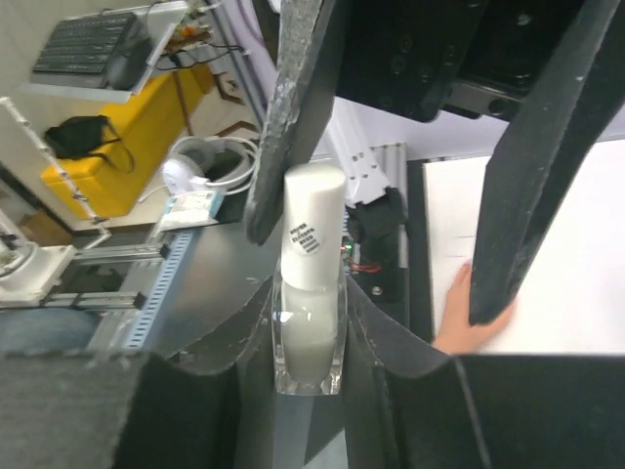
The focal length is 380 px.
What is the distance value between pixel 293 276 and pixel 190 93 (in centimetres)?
341.3

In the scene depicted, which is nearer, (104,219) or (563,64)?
(563,64)

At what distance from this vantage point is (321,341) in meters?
0.104

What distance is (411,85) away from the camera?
14.0 centimetres

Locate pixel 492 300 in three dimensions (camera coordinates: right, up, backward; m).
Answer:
(0.044, -0.015, -0.093)

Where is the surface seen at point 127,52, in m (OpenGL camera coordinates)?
(-0.290, 0.291, -0.587)

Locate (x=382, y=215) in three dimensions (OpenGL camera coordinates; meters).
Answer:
(0.099, 0.034, -0.549)

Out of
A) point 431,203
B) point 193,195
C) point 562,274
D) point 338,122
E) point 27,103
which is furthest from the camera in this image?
point 27,103

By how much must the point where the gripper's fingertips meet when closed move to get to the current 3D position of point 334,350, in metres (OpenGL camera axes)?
(0.007, -0.013, 0.043)

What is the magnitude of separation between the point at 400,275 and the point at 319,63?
548 mm

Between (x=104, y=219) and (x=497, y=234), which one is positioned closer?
(x=497, y=234)

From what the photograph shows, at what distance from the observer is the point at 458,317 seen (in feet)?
1.682

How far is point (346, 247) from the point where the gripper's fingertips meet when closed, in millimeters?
543

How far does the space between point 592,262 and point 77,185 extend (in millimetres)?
2500

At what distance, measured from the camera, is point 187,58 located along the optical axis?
29.46 inches

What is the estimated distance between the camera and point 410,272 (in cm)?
63.0

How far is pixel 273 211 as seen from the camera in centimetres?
10.2

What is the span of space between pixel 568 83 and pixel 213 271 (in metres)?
0.711

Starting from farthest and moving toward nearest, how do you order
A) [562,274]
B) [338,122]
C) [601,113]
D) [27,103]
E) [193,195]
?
1. [27,103]
2. [193,195]
3. [562,274]
4. [338,122]
5. [601,113]

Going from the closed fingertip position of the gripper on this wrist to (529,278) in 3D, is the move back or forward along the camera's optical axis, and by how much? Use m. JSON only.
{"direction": "forward", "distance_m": 0.411}

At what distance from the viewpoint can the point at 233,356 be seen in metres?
0.075

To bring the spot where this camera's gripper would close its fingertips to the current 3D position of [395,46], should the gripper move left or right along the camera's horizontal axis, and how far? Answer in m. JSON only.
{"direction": "right", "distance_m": 0.030}

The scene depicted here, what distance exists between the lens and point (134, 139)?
2502 mm

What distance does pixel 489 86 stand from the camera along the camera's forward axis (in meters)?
0.135

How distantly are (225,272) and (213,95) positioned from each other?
3.042 m

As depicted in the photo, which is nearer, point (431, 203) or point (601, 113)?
point (601, 113)
